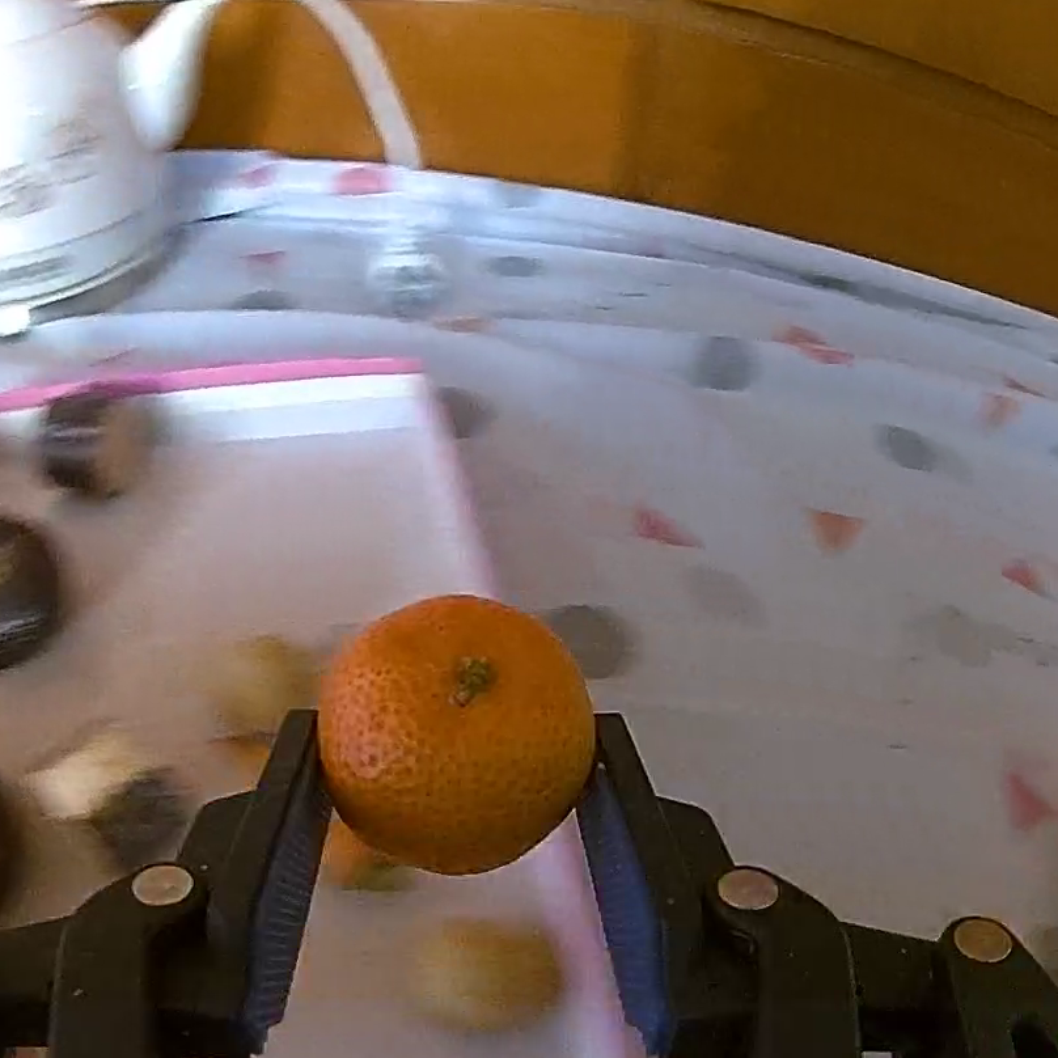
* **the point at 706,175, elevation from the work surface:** 53 mm
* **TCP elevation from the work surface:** 73 mm
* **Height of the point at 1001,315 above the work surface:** 23 mm
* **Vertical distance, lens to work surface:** 187 mm
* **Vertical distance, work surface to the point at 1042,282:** 52 mm
